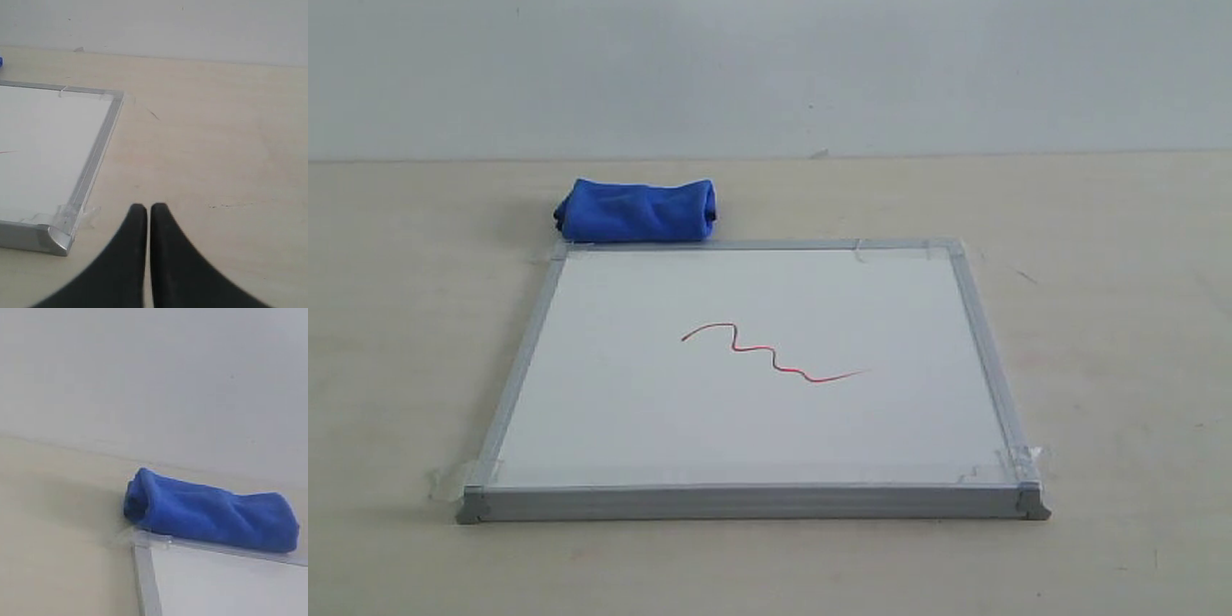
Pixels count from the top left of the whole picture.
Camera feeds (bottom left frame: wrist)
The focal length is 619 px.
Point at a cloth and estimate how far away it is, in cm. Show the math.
Pixel: (212, 510)
Edge pixels: (126, 496), (298, 529)
Apparent size = √((298 − 126)² + (529 − 496)²) = 175 px
True size ≈ 15.7 cm
Distance = focal length × true size / apparent size = 619 × 15.7 / 175 = 55.5 cm
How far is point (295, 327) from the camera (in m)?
0.603
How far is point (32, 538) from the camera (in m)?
0.501
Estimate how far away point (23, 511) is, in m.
0.532
